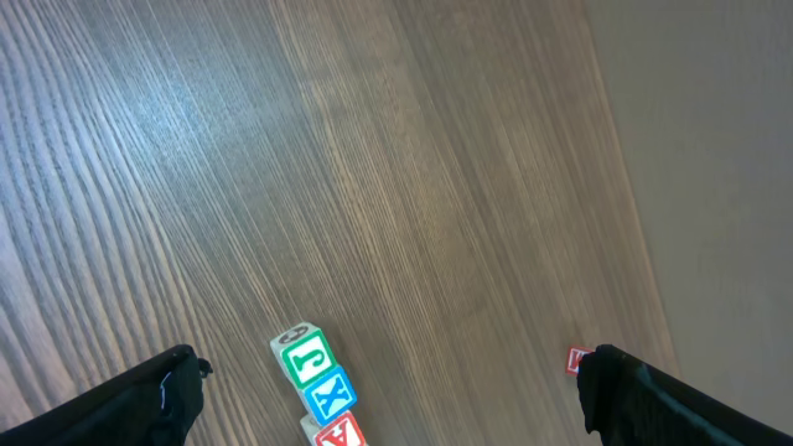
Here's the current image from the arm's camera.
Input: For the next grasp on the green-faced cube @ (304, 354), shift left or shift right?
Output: My answer: left.
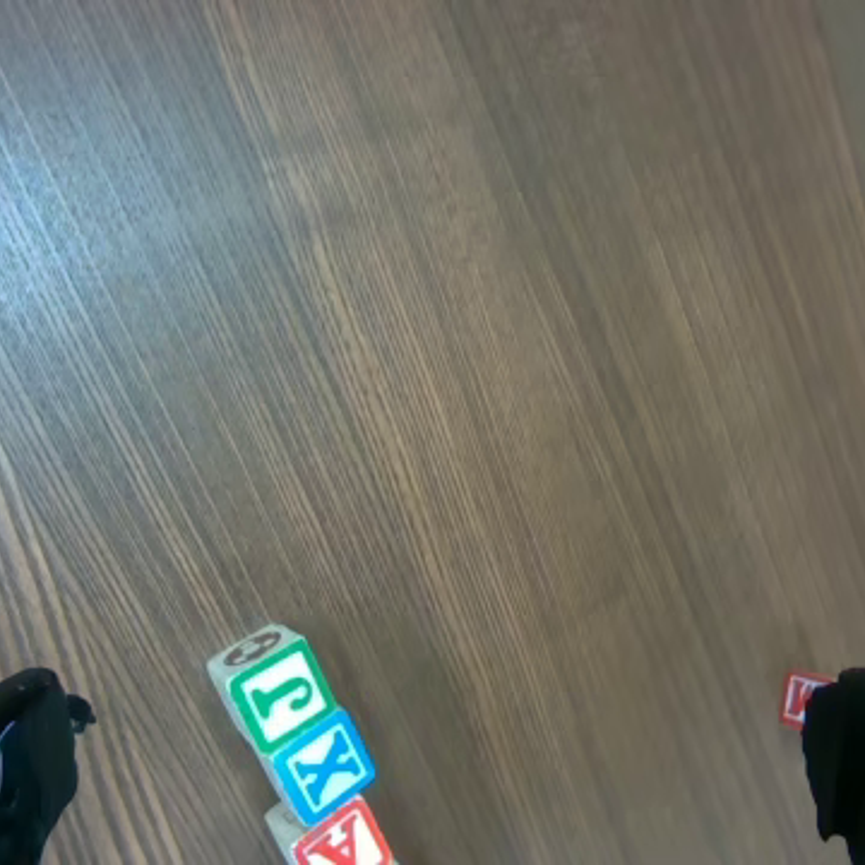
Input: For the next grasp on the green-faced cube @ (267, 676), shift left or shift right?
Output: My answer: left.
